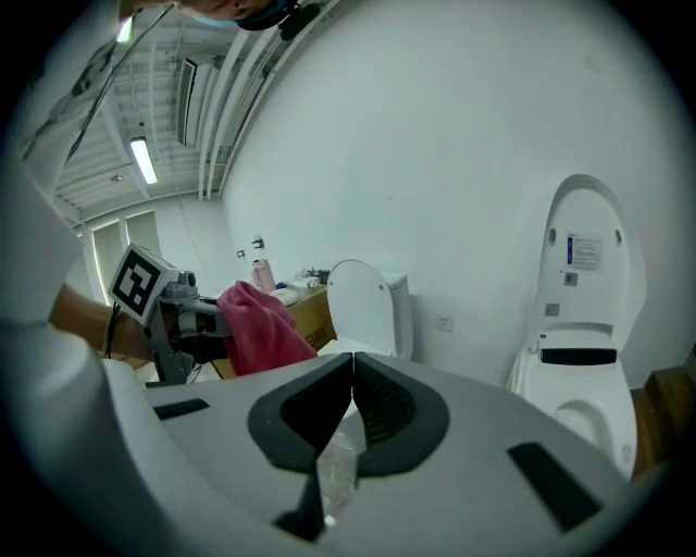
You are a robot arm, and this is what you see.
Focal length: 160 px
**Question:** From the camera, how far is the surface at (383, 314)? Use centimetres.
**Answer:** I'd say 59.8 cm.

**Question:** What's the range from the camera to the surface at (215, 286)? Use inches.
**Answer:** Depth: 116.7 in.

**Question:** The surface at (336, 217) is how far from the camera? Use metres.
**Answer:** Its depth is about 0.936 m.

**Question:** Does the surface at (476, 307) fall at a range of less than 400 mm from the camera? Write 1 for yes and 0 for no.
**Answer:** 0

